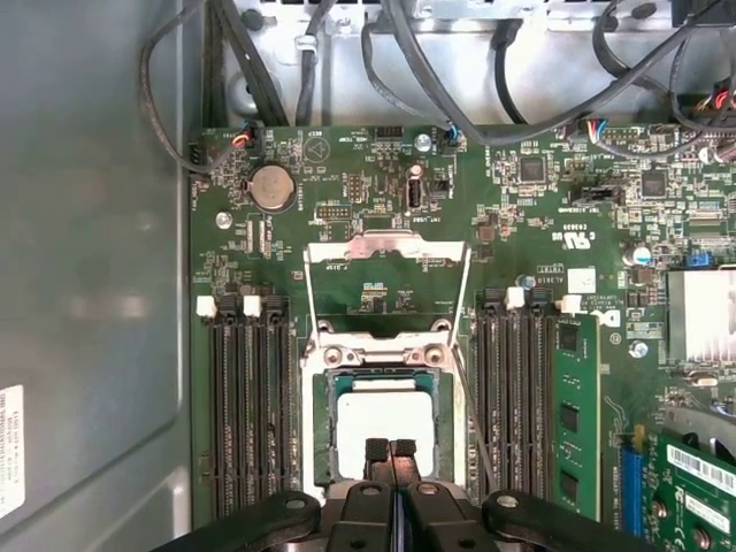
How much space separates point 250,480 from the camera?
0.211 m

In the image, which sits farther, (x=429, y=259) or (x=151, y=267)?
(x=429, y=259)

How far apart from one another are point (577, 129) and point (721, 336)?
0.114 m

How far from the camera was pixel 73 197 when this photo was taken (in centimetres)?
13.4

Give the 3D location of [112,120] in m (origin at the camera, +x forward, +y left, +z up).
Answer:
(0.155, 0.087, 0.055)

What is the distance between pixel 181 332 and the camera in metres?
0.207

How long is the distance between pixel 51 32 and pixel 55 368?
0.093m

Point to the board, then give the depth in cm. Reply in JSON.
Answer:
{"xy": [381, 173], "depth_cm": 21.5}

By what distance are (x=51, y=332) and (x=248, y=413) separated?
106 millimetres

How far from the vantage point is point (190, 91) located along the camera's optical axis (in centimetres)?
21.7

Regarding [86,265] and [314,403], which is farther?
[314,403]

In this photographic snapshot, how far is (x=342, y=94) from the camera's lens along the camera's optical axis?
23.1 centimetres

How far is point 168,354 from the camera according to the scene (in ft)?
0.646

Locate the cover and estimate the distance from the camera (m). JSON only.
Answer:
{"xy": [388, 245], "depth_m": 0.207}

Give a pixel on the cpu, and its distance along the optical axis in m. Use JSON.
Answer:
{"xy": [385, 420], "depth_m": 0.204}

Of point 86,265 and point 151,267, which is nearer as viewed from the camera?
point 86,265

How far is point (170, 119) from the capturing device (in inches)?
7.89

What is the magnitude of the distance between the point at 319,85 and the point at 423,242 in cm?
9.9

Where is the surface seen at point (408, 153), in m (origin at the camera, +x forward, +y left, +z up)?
(0.216, -0.021, 0.060)

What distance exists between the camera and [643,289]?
0.702 feet
